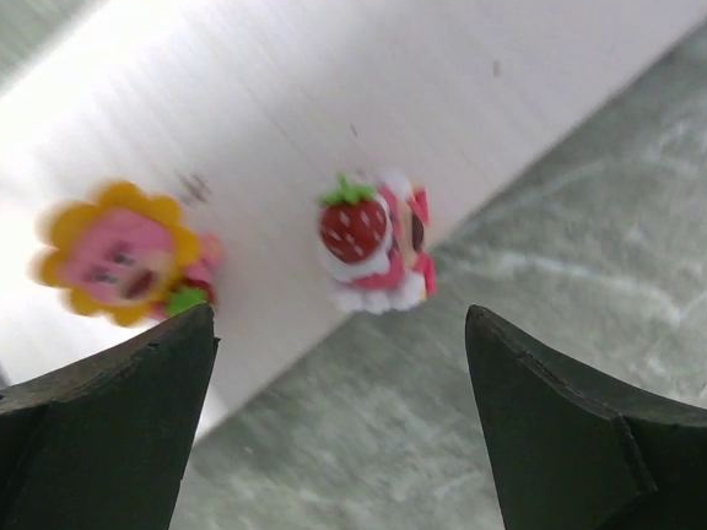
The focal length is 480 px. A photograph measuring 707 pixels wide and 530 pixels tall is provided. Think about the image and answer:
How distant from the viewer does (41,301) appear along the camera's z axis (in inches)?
9.17

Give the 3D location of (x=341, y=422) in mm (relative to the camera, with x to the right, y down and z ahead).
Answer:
(-7, 89, 272)

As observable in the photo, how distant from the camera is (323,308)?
0.214 metres

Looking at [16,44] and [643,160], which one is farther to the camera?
[16,44]

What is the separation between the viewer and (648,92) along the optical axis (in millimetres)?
260

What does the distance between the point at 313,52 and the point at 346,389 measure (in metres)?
0.177

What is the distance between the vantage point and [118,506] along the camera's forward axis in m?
0.091

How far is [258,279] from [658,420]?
17.7 centimetres

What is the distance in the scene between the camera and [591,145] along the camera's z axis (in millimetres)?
263

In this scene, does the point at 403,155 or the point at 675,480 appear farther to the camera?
the point at 403,155

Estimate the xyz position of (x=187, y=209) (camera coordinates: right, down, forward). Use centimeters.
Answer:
(-7.8, -2.6, 22.5)

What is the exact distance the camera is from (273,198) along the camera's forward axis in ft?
0.719

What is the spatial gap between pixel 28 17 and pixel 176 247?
254mm

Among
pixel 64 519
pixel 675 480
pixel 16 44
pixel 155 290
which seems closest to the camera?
pixel 675 480

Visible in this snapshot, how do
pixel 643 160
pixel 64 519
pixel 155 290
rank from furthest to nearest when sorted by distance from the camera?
pixel 643 160 > pixel 155 290 > pixel 64 519

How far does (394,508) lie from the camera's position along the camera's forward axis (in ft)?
0.870

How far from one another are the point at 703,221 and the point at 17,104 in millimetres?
361

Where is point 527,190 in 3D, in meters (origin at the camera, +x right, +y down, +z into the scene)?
(0.096, -0.041, 0.266)

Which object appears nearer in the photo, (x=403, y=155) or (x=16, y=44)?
(x=403, y=155)

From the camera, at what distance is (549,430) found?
0.275 ft

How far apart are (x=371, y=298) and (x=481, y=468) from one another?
5.57 inches

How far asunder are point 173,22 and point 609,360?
0.281 m

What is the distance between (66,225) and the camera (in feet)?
0.560
